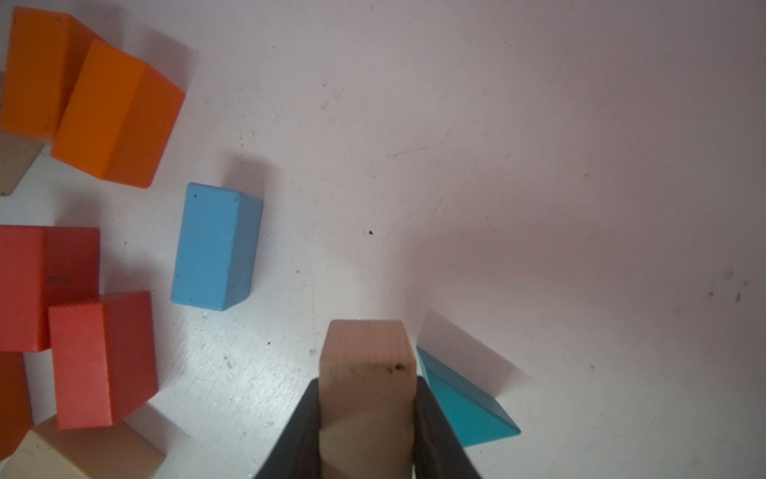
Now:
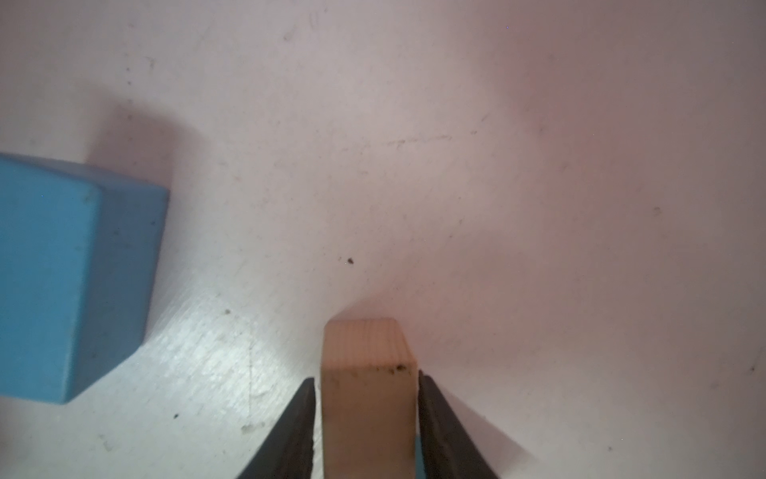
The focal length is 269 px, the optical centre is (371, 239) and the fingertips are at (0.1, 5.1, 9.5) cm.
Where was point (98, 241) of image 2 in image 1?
[237, 222]
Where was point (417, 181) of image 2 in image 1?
[408, 177]
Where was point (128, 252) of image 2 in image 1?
[247, 232]
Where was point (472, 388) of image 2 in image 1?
[467, 318]
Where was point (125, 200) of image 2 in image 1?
[248, 201]
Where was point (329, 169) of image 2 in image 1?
[352, 177]
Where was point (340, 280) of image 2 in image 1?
[365, 246]
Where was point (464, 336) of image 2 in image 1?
[454, 279]
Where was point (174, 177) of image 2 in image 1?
[265, 193]
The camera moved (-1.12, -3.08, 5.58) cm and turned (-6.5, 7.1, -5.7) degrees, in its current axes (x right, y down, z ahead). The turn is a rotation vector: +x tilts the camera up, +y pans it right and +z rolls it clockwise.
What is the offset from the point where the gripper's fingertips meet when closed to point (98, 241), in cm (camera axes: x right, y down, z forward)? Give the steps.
Match in image 1: (237, 222)
Lens distortion: small
With the camera's turn undone = (237, 222) rotated by (6.5, -7.1, 5.7) degrees = (194, 172)
Parallax in x = 194 - 98 = 96 px
Pixels from centre = 194 - 371 = -177 px
Depth = (focal length × move right - pixels from centre × move ahead) / parallax = (269 × (-1.12) - (-177) × 5.58) / 96 = (-301.28 - (-987.66)) / 96 = 686.38 / 96 = 7.1 cm
Right of the camera = (x - centre x) × depth / focal length = (98 - 371) × 7.1 / 269 = -7.2 cm
Down from the camera = (y - centre y) × depth / focal length = (241 - 239) × 7.1 / 269 = 0.1 cm
From the fingertips = (right, down, depth) - fingertips = (-7.2, 0.1, 7.1) - (0.1, 5.1, 9.5) = (-7.3, -5.0, -2.4) cm
Is that point where the fingertips would close? no
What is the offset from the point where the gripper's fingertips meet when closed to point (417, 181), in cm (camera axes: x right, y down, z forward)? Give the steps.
Match in image 1: (408, 177)
Lens distortion: small
With the camera's turn undone = (408, 177) rotated by (6.5, -7.1, 5.7) degrees = (383, 147)
Parallax in x = 383 - 417 = -34 px
Pixels from centre = 383 - 371 = 12 px
Depth = (focal length × move right - pixels from centre × move ahead) / parallax = (269 × (-1.12) - 12 × 5.58) / (-34) = (-301.28 - 66.96) / (-34) = -368.24 / (-34) = 10.8 cm
Right of the camera ≈ 1.9 cm
Down from the camera ≈ -2.1 cm
From the fingertips = (right, down, depth) - fingertips = (1.9, -2.1, 10.8) - (0.1, 5.1, 9.5) = (1.8, -7.2, 1.3) cm
Is that point where the fingertips would close? no
